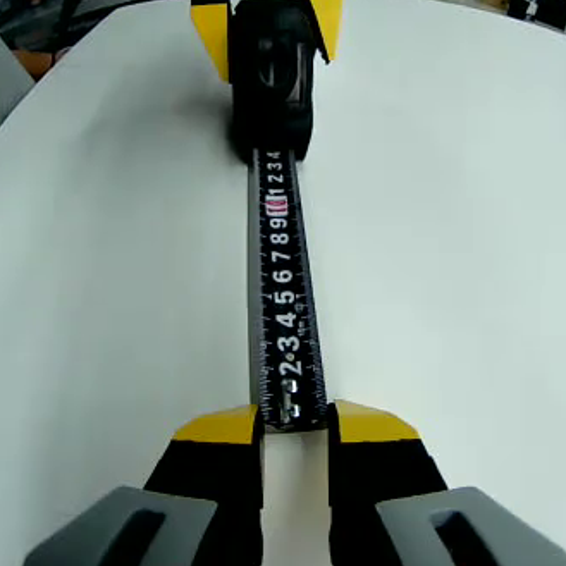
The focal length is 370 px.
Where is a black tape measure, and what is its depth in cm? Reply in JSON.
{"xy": [286, 332], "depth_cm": 13.0}
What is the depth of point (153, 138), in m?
0.231
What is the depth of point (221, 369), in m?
0.137
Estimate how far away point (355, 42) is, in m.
0.340
